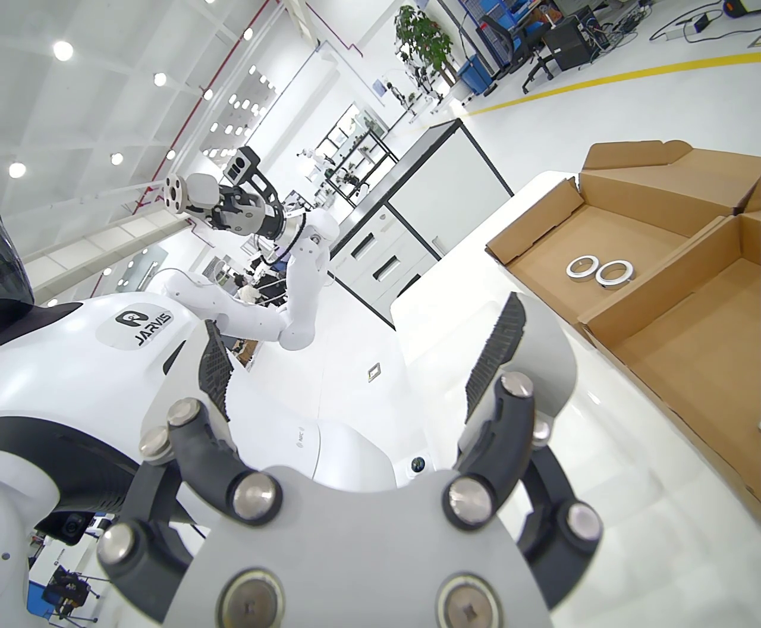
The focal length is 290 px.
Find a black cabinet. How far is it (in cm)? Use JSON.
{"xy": [428, 172], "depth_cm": 100.0}
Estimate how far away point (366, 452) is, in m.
0.519
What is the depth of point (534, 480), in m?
0.072
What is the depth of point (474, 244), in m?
0.797
